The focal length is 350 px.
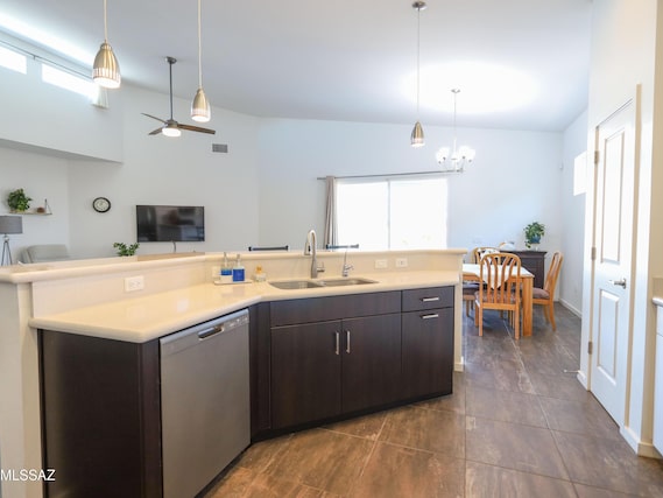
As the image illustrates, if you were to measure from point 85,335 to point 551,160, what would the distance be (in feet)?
22.8

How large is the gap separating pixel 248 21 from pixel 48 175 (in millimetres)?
4805

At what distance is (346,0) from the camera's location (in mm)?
2974

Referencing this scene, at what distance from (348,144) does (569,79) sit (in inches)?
141

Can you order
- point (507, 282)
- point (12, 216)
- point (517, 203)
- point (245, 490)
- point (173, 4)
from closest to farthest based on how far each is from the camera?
point (245, 490) → point (173, 4) → point (507, 282) → point (12, 216) → point (517, 203)

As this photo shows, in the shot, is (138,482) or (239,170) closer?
(138,482)

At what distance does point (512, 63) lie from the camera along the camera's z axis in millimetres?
3813

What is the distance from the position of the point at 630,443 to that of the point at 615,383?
38 centimetres

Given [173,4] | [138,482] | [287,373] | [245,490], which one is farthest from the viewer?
[173,4]

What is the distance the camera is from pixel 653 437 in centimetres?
191

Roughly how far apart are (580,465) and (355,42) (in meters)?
3.86

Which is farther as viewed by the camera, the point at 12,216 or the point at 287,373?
the point at 12,216

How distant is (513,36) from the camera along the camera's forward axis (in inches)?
130

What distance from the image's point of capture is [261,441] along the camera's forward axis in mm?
2029

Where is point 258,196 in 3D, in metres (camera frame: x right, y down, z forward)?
(-1.46, -1.04, 6.92)

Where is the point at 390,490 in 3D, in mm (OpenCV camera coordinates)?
(279, 1138, 1660)

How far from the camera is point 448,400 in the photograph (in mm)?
2531

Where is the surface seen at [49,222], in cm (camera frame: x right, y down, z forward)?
(-482, -46, 592)

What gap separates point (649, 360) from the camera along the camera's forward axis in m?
1.94

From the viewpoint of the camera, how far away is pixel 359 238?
689 centimetres

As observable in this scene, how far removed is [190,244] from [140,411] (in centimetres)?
574

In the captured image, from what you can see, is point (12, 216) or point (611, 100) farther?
point (12, 216)

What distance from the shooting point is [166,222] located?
6359mm
